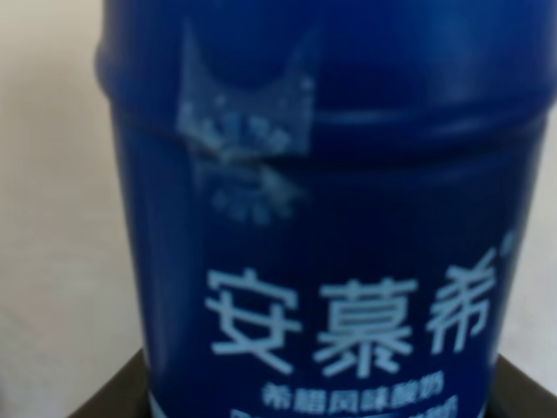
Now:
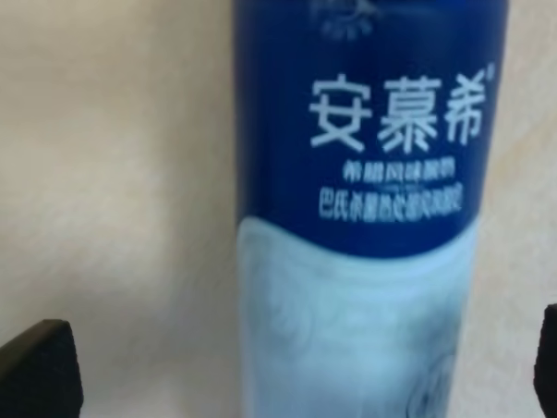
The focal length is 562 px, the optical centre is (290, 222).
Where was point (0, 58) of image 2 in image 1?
out of view
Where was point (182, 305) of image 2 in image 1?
[119, 305]
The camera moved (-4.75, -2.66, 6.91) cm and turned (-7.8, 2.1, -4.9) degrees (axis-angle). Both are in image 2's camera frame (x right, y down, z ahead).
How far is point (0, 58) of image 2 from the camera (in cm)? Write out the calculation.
Match in image 1: out of view, so can't triangulate
Depth by eye ≈ 12.4 cm
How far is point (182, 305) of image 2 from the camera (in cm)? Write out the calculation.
Match in image 1: (119, 305)
Lens distortion: small
With the camera's turn undone = (119, 305) rotated by (7.8, -2.1, 4.9) degrees = (95, 213)
Disparity in y = 213 − 305 = -92 px
Pixels from centre = 213 − 222 = -9 px
Depth = (focal length × move down − pixels from centre × move ahead) ÷ disparity = (562 × (-2.66) − (-9) × 6.91) ÷ (-92) = (-1494.92 − (-62.19)) ÷ (-92) = -1432.73 ÷ (-92) = 15.6 cm
